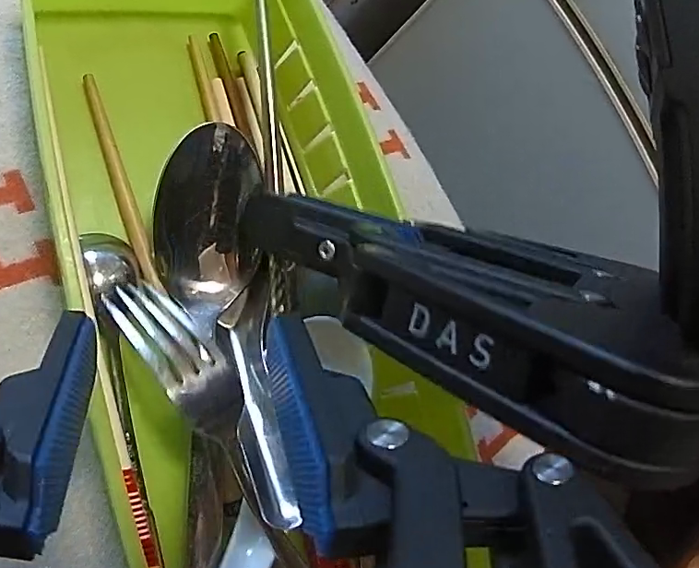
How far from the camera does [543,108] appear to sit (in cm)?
56.2

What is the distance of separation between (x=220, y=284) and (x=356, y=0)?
0.608 m

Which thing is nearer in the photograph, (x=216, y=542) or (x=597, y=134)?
(x=216, y=542)

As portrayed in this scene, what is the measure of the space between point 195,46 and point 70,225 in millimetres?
121

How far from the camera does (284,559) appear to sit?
170 mm

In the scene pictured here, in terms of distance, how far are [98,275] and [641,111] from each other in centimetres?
52.2

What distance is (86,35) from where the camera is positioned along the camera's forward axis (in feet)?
0.641

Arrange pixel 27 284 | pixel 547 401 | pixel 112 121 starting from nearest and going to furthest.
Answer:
pixel 547 401, pixel 27 284, pixel 112 121

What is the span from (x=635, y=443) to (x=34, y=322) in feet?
0.554

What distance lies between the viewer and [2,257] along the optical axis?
0.528 feet

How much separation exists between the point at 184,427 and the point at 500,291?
0.120 meters

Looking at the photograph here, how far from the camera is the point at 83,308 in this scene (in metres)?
0.132

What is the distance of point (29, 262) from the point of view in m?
0.166

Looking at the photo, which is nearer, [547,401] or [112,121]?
[547,401]

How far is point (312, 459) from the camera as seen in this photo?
8.8 cm

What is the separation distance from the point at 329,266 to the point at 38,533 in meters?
0.107

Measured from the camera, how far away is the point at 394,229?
156 mm

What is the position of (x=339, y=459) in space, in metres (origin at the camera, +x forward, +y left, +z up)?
(0.086, 0.000, -0.027)

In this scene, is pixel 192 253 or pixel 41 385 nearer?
pixel 41 385

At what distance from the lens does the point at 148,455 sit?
0.570ft

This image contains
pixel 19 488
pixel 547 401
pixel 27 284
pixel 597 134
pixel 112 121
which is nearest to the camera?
pixel 19 488

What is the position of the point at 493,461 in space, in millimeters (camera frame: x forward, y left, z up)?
(260, -73, -86)

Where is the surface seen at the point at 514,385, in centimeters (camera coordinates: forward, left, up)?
(9.9, -3.0, -1.9)
